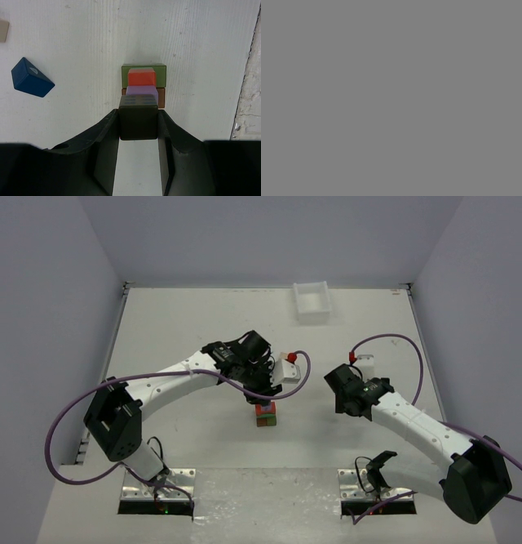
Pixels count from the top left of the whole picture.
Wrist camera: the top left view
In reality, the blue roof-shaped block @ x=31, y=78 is 3.6 cm wide.
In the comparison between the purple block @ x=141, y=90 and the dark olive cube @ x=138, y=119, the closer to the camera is the dark olive cube.
